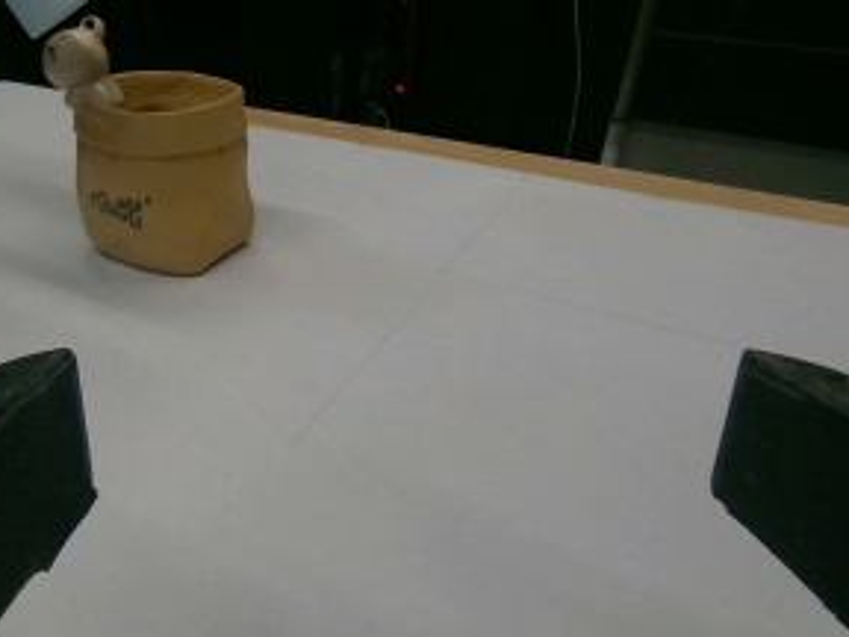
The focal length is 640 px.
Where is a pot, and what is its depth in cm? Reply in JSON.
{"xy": [163, 175], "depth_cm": 27.4}
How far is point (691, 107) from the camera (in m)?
1.449
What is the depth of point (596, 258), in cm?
31.7
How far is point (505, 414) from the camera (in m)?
0.223
